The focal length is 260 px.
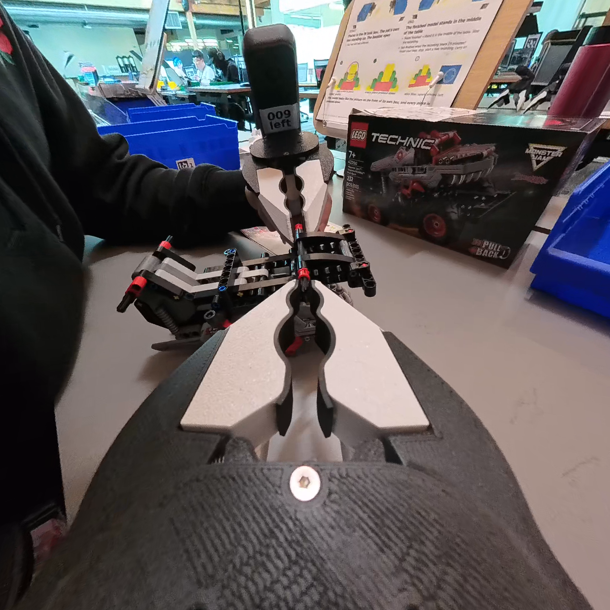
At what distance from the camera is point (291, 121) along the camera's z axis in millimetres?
271

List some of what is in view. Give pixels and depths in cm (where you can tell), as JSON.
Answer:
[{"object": "instruction board", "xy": [412, 49], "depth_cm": 41.2}, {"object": "blue bin", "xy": [577, 247]}, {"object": "chassis", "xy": [247, 277], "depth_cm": 18.9}]

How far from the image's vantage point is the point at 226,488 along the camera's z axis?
4.9 cm

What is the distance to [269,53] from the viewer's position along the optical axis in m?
0.212

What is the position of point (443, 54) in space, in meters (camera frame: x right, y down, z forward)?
(0.208, -0.375, 0.383)

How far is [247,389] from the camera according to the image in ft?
0.237

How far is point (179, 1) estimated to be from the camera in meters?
4.449

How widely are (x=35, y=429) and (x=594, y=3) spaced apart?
22.884ft

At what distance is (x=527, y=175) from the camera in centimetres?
25.8

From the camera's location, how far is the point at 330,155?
25.4cm

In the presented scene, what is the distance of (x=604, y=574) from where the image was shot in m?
0.125

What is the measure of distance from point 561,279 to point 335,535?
32.3 centimetres

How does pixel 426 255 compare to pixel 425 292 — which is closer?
pixel 425 292

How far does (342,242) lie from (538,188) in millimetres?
227

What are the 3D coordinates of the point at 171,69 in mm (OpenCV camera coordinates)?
(-2009, -3535, 3840)

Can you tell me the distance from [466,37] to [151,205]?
499 mm

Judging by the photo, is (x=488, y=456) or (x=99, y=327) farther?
(x=99, y=327)

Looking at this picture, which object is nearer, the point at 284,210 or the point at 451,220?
the point at 284,210
